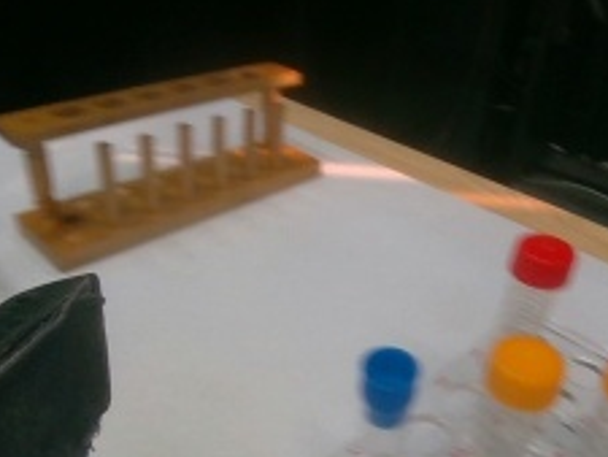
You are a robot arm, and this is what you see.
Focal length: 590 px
Prompt: How far back from the lens is the empty wooden tube rack near x=152, y=166 in m? Use a full sentence.
Response: The empty wooden tube rack near x=152, y=166 appears at a camera distance of 0.411 meters.

Prompt: How far into the scene is pixel x=171, y=377, counting from the camera in m? Use a full sentence.
Response: The estimated depth of pixel x=171, y=377 from the camera is 0.309 meters.

Prompt: what is distance between the empty wooden tube rack near x=152, y=166 and pixel x=371, y=209
Answer in m. Use a full sentence.
Response: Measured point to point, the empty wooden tube rack near x=152, y=166 and pixel x=371, y=209 are 0.176 meters apart.

Prompt: What's the depth of pixel x=271, y=220 in this frame in m? Use a full sentence.
Response: Pixel x=271, y=220 appears at a camera distance of 0.458 meters.

Prompt: Work out how far pixel x=525, y=117 is from the camera's viewpoint. Answer in m. Use a full sentence.
Response: Relative to the camera, pixel x=525, y=117 sits at a depth of 1.658 meters.

Prompt: Please report the distance between the lens and pixel x=371, y=209. Answer in m. Use a full sentence.
Response: In this image, the depth of pixel x=371, y=209 is roughly 0.481 meters.

